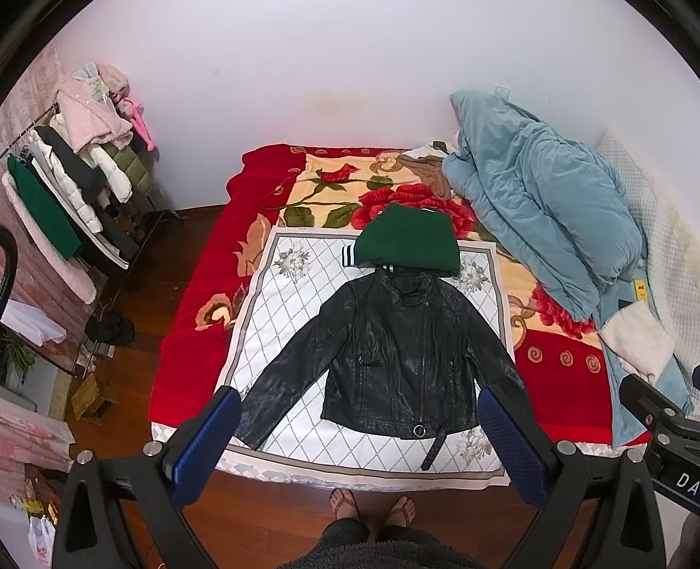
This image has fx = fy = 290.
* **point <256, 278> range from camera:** 86.4 cm.
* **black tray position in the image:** Not in frame.
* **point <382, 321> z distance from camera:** 72.9 cm.
